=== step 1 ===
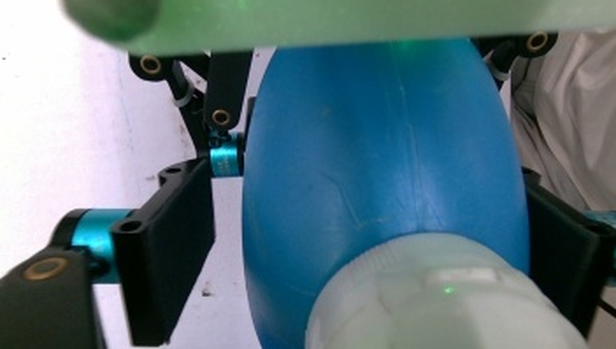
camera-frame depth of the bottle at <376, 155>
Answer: In camera coordinates, the bottle at <376, 155> has a depth of 6.2 cm.
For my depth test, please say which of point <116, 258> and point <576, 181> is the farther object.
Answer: Comparing point <576, 181> and point <116, 258>, the more distant object is point <576, 181>.
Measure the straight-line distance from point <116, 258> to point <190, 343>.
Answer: A string stretched from point <116, 258> to point <190, 343> would measure 27.5 cm.
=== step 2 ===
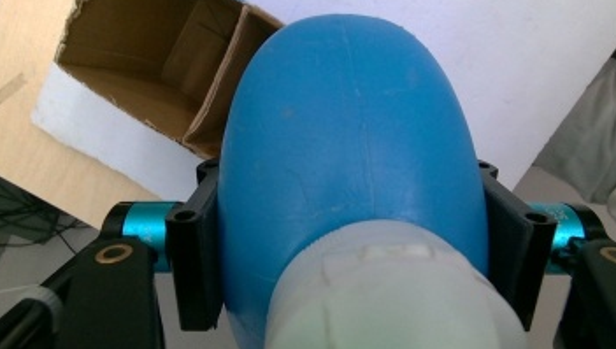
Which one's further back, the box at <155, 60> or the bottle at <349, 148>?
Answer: Comparing the bottle at <349, 148> and the box at <155, 60>, the more distant object is the box.
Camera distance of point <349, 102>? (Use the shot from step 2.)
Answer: From the lens, point <349, 102> is about 8.0 cm away.
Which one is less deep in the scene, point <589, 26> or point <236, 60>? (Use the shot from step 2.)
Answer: Of point <236, 60> and point <589, 26>, the one nearer the lens is point <236, 60>.
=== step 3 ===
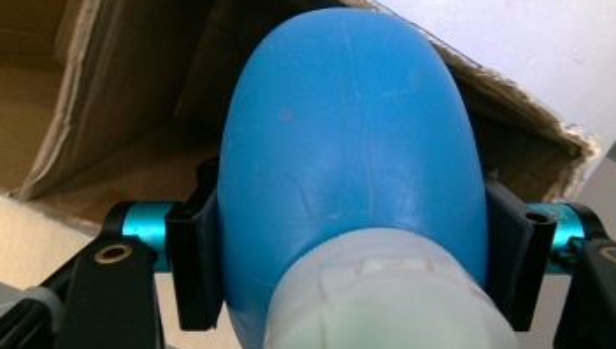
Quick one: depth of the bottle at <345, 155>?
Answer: Seen from the camera, the bottle at <345, 155> lies at a depth of 7.4 cm.
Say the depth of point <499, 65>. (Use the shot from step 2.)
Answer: Looking through the camera, point <499, 65> is about 38.5 cm away.
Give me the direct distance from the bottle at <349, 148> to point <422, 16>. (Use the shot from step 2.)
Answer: The 3D distance between the bottle at <349, 148> and point <422, 16> comes to 35.5 cm.
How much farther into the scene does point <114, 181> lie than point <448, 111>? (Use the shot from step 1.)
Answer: The front-to-back separation from point <448, 111> back to point <114, 181> is 22.6 cm.
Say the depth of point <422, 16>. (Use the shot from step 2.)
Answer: Looking through the camera, point <422, 16> is about 38.0 cm away.
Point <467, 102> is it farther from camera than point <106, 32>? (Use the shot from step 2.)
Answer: yes
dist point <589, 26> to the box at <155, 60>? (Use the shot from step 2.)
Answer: From point <589, 26> to the box at <155, 60> it is 43.1 cm.
